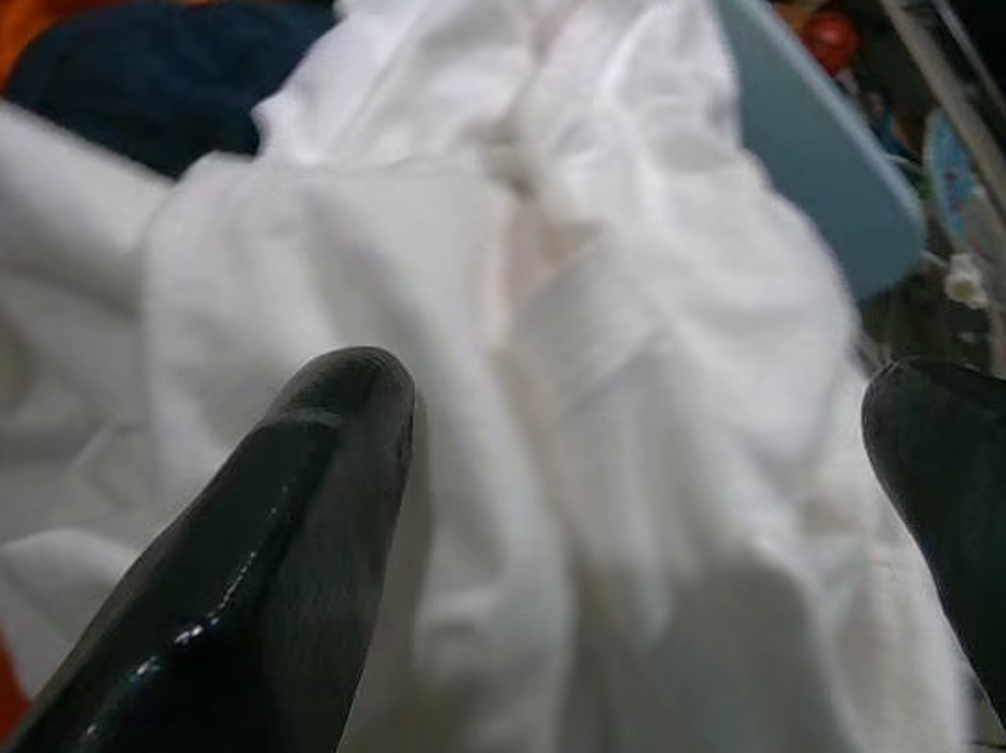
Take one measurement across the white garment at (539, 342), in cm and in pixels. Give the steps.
True size ≈ 16.2 cm
Edge pixels: (30, 342), (848, 342)
Size in pixels = 848 - 30 = 818 px
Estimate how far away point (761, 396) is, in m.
0.149
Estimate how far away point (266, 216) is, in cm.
12.1
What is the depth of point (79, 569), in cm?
10.5
